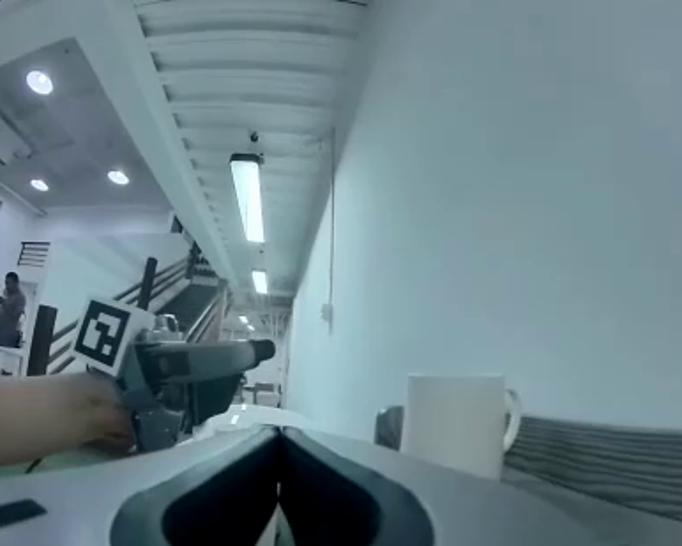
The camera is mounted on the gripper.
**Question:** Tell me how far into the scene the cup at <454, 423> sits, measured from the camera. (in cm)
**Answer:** 18.0 centimetres

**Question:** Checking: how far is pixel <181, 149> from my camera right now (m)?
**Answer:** 1.657 metres

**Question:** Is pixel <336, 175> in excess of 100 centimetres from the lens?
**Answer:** yes

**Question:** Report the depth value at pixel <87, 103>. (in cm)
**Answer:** 305.3 centimetres

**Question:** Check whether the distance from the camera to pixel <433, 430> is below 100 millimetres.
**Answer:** no

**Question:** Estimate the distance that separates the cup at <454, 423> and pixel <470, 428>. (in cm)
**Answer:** 1.2 centimetres

